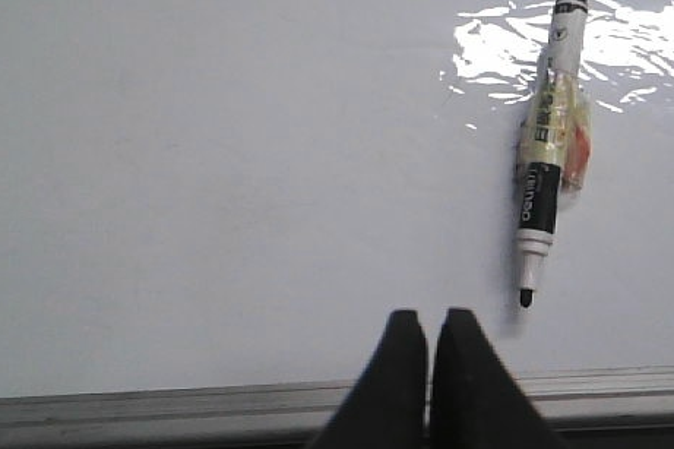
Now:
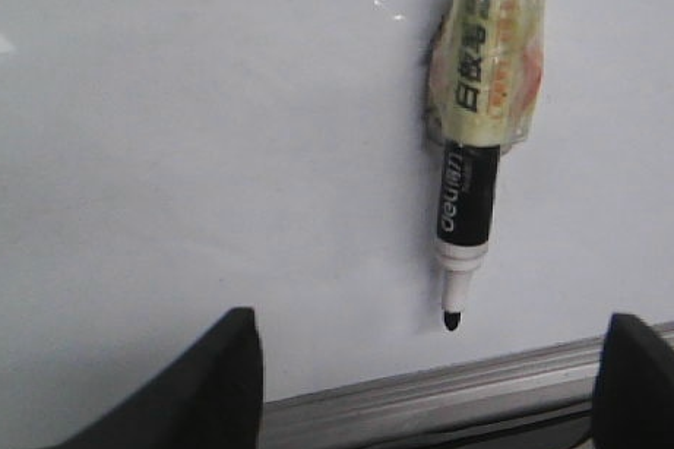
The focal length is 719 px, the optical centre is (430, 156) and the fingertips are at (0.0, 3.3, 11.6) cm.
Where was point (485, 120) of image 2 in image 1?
[552, 147]
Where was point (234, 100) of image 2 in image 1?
[400, 154]
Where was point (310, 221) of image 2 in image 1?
[434, 236]
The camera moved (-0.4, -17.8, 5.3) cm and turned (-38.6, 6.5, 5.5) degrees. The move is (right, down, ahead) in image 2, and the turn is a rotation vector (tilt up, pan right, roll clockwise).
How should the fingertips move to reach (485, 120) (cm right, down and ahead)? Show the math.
Match in image 1: (552, 147)
Lens distortion: small
Corrected for the turn = (552, 147) rotated by (38.6, -6.5, -5.5) degrees = (459, -440)
Disparity in y = -440 - 120 = -560 px
Pixels from centre = -440 - 156 = -596 px
Depth = (focal length * move down - pixels from centre * move ahead) / disparity = (719 * (-17.8) - (-596) * 5.3) / (-560) = (-12798.2 - (-3158.8)) / (-560) = -9639.4 / (-560) = 17.2 cm
Right of the camera = (x - centre x) * depth / focal length = (485 - 430) * 17.2 / 719 = 1.3 cm
Down from the camera = (y - centre y) * depth / focal length = (120 - 156) * 17.2 / 719 = -0.9 cm
From the fingertips = (right, down, depth) - fingertips = (1.3, -0.9, 17.2) - (0.0, 3.3, 11.6) = (1.3, -4.2, 5.6) cm
Is that point where the fingertips would close? no
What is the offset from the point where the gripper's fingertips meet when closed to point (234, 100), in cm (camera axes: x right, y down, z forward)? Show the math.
Match in image 1: (400, 154)
Lens distortion: small
Corrected for the turn = (400, 154) rotated by (38.6, -6.5, -5.5) degrees = (265, -416)
Disparity in y = -416 - 100 = -516 px
Pixels from centre = -416 - 156 = -572 px
Depth = (focal length * move down - pixels from centre * move ahead) / disparity = (719 * (-17.8) - (-572) * 5.3) / (-516) = (-12798.2 - (-3031.6)) / (-516) = -9766.6 / (-516) = 18.9 cm
Right of the camera = (x - centre x) * depth / focal length = (234 - 430) * 18.9 / 719 = -5.2 cm
Down from the camera = (y - centre y) * depth / focal length = (100 - 156) * 18.9 / 719 = -1.5 cm
From the fingertips = (right, down, depth) - fingertips = (-5.2, -1.5, 18.9) - (0.0, 3.3, 11.6) = (-5.2, -4.8, 7.3) cm
Is that point where the fingertips would close? no
